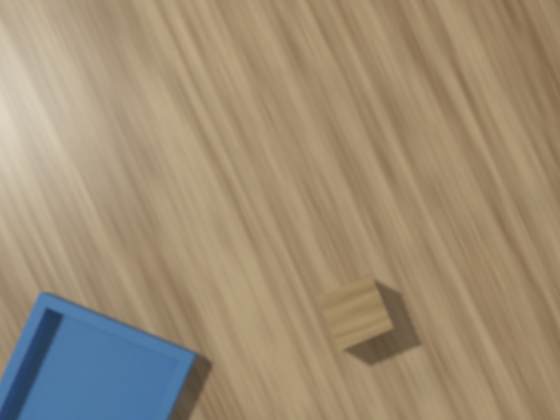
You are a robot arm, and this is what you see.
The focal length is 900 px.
Between the point at 318,407 and the cube at 354,312, what's the distance?
Answer:
0.060 m or so.
So how far away from us is the cube at 354,312 in this picture?
Answer:
The camera is 0.440 m from the cube at 354,312.
depth from camera for the point at 303,366
Answer:
0.467 m or so.
what's the real distance the point at 514,146 to the point at 510,196
Answer:
roughly 0.027 m
What's the as-the-crow-flies distance from the point at 452,281 to the point at 349,309?
Answer:
Somewhere around 0.064 m.
